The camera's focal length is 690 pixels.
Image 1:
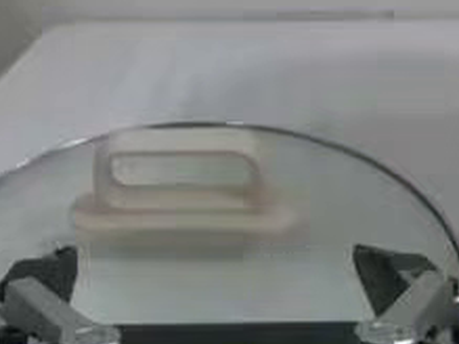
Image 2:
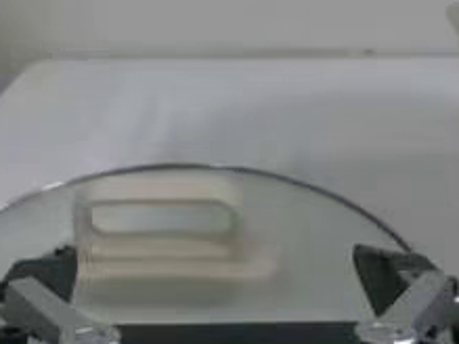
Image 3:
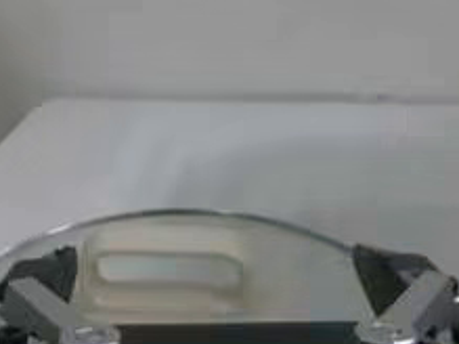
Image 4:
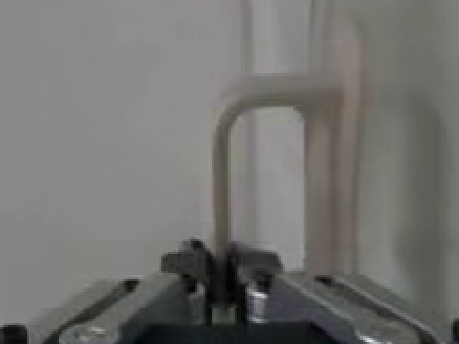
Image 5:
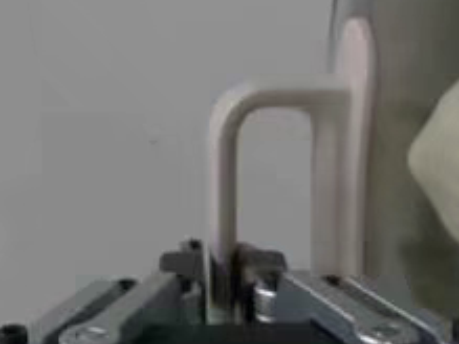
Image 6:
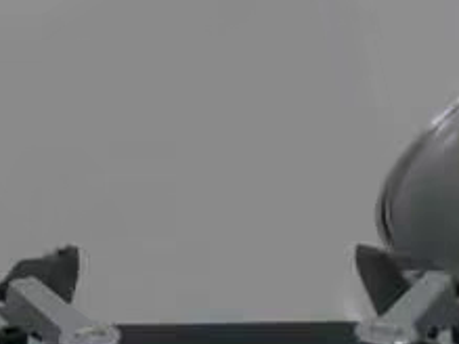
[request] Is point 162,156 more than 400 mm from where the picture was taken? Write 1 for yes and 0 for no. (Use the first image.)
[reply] 0
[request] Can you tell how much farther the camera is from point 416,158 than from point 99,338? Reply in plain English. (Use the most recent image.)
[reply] Just about 247 mm.
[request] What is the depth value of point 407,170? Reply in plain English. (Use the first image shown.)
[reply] Its depth is about 446 mm.
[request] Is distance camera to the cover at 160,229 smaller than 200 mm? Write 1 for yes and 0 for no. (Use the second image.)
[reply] 0
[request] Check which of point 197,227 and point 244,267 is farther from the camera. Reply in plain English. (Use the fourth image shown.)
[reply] That's point 197,227.
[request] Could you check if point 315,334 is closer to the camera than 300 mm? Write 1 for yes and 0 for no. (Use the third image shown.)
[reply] 1
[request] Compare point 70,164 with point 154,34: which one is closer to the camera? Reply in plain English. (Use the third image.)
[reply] Point 70,164 is closer.
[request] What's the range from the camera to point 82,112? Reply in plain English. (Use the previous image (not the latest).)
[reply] I'd say 547 mm.
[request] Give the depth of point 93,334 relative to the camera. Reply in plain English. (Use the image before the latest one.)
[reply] It's 163 mm away.
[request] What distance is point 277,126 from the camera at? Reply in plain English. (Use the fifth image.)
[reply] About 565 mm from the camera.
